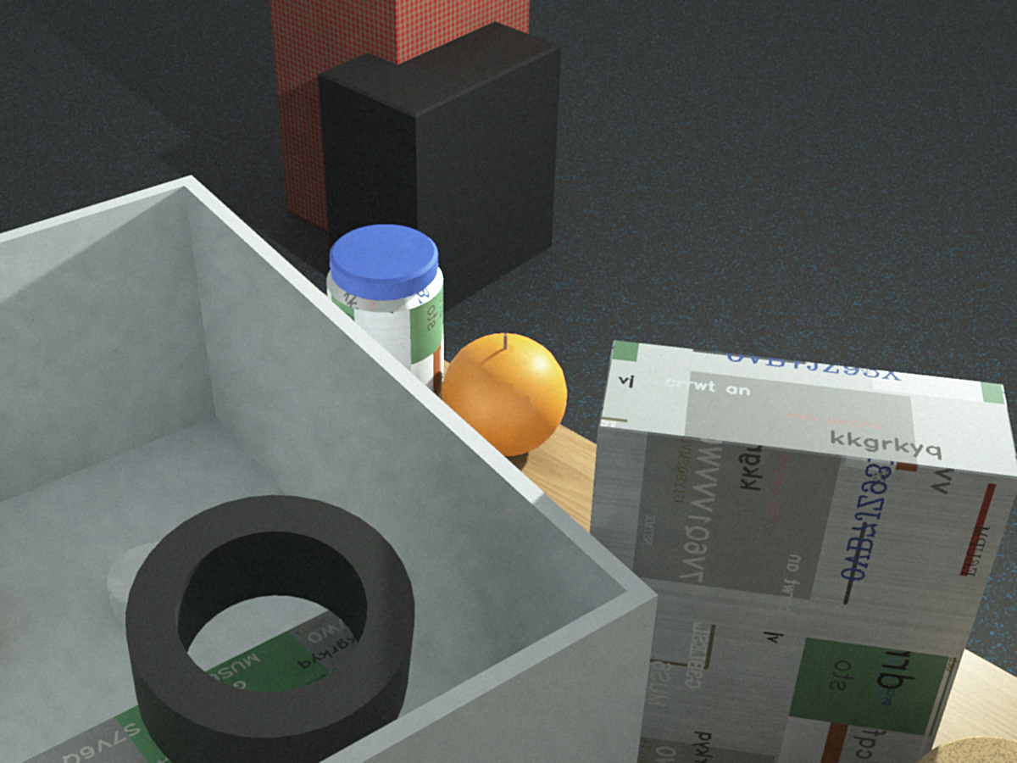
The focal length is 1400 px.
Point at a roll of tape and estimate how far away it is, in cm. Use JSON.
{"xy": [264, 565], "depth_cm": 60.2}
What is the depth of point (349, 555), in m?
0.582
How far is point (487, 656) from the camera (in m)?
0.677
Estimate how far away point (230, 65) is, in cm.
289.2
